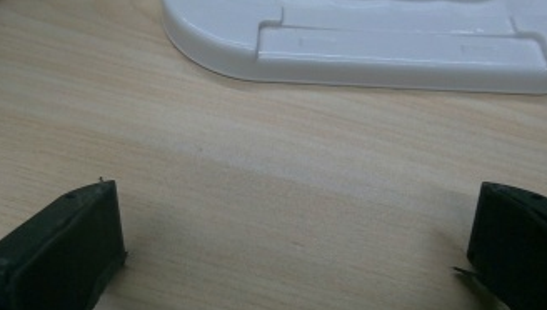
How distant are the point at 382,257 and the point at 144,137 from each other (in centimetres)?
7.9

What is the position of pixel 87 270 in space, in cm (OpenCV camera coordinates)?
(-3.5, 2.2, 6.6)

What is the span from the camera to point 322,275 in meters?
0.093

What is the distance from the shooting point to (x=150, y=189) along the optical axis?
0.342ft

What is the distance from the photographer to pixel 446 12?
13.4cm

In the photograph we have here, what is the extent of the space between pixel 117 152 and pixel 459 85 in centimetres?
11.2

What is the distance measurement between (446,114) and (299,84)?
4.9 cm

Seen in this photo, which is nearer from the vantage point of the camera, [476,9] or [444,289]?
[444,289]

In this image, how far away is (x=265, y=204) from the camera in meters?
0.103

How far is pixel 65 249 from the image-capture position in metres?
0.060

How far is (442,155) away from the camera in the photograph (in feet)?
0.368

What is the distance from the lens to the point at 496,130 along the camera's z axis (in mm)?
117

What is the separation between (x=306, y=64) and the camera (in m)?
0.118

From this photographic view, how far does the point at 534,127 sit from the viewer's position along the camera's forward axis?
118 mm

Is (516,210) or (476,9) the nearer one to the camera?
(516,210)

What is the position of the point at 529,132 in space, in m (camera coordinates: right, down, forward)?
(0.081, -0.007, 0.117)

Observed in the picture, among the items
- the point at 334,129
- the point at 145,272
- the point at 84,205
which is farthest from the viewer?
the point at 334,129

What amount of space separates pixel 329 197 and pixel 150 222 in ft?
0.167

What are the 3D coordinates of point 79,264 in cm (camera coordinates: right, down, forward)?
(-3.5, 2.0, 6.3)

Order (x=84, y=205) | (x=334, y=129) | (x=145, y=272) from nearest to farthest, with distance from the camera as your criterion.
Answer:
(x=84, y=205)
(x=145, y=272)
(x=334, y=129)

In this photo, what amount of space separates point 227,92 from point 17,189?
70 mm

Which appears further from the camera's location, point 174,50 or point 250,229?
point 174,50

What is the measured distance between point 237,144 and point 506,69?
8.8 cm
